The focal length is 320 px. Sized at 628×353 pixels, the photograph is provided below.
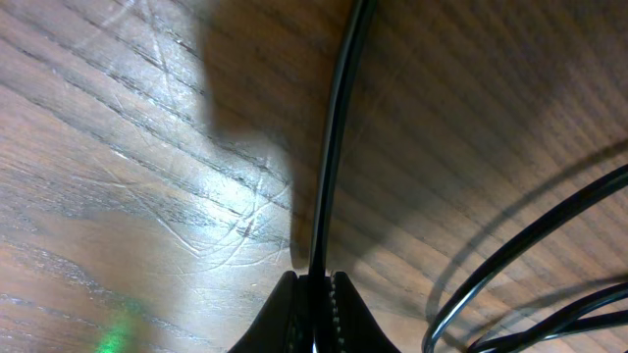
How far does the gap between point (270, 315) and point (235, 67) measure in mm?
51

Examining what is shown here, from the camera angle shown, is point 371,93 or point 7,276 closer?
point 371,93

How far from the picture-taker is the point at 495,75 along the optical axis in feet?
0.218

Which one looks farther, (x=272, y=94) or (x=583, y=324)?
(x=583, y=324)

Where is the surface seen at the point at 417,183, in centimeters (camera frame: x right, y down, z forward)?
(2.6, 0.2, 8.3)

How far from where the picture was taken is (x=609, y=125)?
74 millimetres

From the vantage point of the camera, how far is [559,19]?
0.198 feet

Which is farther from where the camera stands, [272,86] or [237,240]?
[237,240]

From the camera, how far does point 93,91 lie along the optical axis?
0.216 feet

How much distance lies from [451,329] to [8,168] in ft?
0.500

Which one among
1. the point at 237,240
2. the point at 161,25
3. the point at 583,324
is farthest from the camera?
the point at 583,324

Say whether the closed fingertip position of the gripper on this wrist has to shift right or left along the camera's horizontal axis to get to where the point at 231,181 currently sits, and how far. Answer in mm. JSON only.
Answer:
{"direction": "left", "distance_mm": 21}

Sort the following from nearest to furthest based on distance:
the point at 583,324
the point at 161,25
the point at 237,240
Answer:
1. the point at 161,25
2. the point at 237,240
3. the point at 583,324

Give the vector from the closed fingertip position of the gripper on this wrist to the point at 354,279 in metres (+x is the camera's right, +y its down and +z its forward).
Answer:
(0.014, 0.001, 0.011)

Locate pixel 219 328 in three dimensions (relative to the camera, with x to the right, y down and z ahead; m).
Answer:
(-0.037, 0.059, 0.122)

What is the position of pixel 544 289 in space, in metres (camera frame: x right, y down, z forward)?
(0.082, 0.041, 0.113)

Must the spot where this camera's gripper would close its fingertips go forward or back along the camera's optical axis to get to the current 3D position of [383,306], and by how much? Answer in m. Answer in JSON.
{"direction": "forward", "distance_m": 0.021}

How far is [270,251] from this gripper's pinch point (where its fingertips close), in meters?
0.017

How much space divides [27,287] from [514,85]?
15.3cm

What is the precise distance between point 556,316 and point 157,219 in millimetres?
146

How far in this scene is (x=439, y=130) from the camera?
7.4cm

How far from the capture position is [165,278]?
0.338 feet

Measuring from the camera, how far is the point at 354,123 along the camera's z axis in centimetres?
7.2

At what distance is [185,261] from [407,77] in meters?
0.082

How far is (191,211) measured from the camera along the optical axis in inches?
3.39

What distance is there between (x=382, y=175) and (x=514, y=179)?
36mm

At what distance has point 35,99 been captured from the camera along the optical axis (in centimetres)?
6.6
